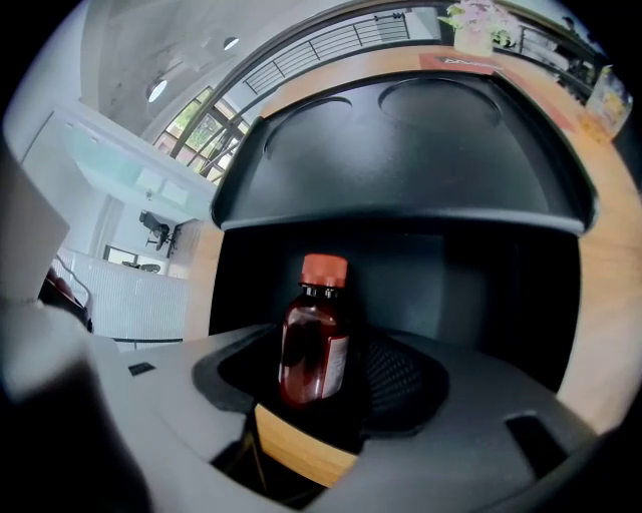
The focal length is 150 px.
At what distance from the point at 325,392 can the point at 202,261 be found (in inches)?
13.06

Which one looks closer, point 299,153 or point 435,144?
point 435,144

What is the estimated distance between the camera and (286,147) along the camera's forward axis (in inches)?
4.29

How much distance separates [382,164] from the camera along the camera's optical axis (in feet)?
0.235

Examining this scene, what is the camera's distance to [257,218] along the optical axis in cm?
10.0

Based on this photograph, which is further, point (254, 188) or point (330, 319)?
point (254, 188)

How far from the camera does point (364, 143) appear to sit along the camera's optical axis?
0.079 metres

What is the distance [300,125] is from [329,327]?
156 millimetres

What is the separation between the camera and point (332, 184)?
0.271 feet

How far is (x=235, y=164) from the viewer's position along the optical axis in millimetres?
113

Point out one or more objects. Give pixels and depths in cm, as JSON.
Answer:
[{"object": "upright small bottle", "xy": [312, 346], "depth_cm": 7.5}]

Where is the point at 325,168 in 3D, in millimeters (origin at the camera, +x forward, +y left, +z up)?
(88, -1, 53)

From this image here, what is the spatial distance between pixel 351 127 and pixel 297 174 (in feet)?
0.165

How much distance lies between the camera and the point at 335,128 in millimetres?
92

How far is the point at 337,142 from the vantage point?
88 mm

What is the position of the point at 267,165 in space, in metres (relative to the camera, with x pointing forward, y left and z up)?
(0.113, 0.047, 0.073)

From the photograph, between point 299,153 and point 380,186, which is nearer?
point 380,186

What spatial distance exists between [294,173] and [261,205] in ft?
0.108
